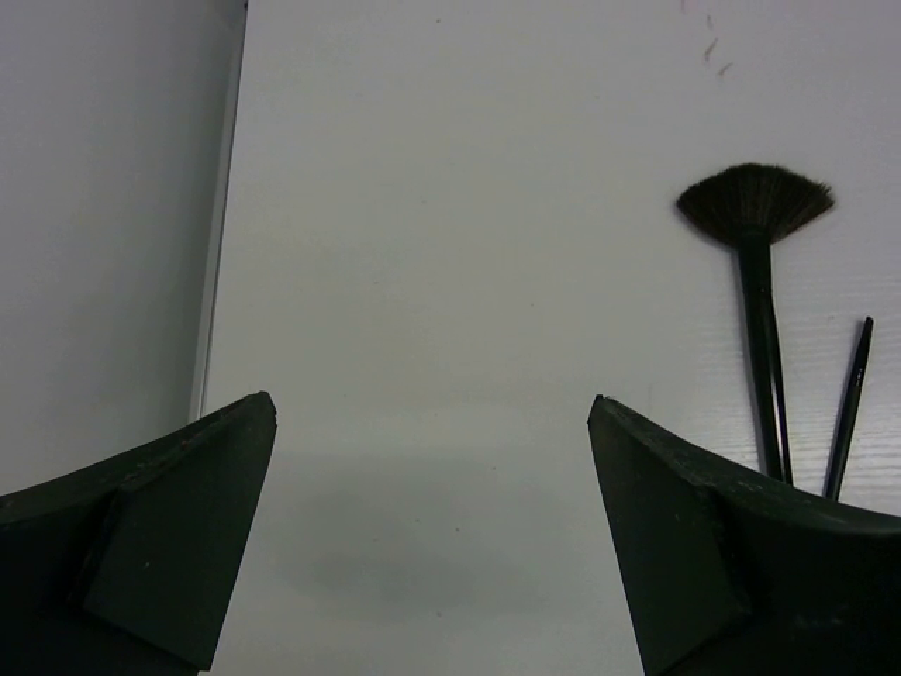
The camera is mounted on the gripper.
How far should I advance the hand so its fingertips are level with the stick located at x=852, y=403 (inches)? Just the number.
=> 2.8
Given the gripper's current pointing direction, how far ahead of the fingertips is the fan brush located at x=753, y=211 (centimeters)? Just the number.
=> 17.0
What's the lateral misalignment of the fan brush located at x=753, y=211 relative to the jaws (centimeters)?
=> 17.6 to the right
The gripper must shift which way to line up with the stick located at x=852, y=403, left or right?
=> right
